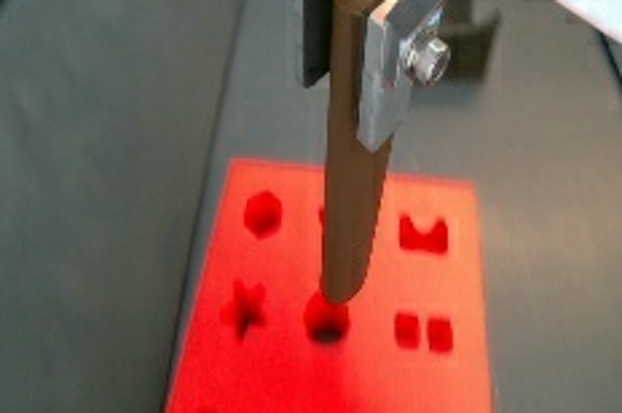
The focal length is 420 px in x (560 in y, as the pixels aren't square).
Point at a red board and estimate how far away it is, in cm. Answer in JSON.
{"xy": [285, 400], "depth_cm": 30.1}
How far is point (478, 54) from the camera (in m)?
0.496
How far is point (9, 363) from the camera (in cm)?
27.7
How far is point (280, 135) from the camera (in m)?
0.489
